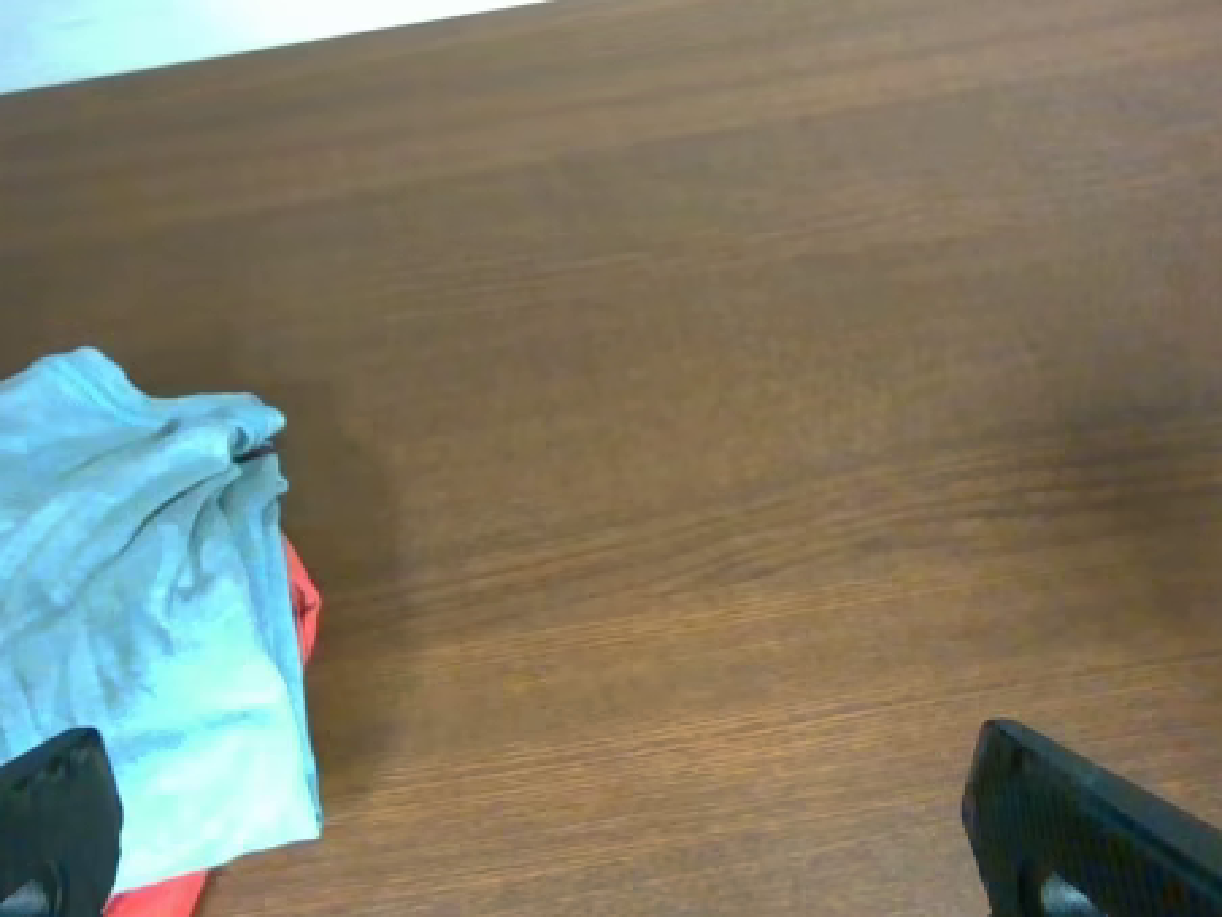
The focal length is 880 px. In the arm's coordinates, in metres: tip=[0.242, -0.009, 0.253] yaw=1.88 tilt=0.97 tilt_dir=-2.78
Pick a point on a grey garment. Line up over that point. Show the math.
Grey garment: at (50, 580)
Spot straight below the gripper: (599, 900)
Offset right in the picture ≈ -0.185 m
Offset up in the picture ≈ 0.094 m
Picture right, in the arm's axes = (cos(yaw), sin(yaw)) = (cos(1.88), sin(1.88)) = (-0.304, 0.953)
Picture up, in the arm's axes = (-sin(yaw), cos(yaw)) = (-0.953, -0.304)
Move = offset right · picture right + offset up · picture up = -0.185 · (-0.304, 0.953) + 0.094 · (-0.953, -0.304) = (-0.033, -0.205) m
Target = tip + move = (0.242, -0.009) + (-0.033, -0.205) = (0.209, -0.214) m
Distance to move = √((-0.033)² + (-0.205)²) = 0.208 m
Lined up to begin with (within 0.02 m)? 0.208 ≥ 0.02, so no
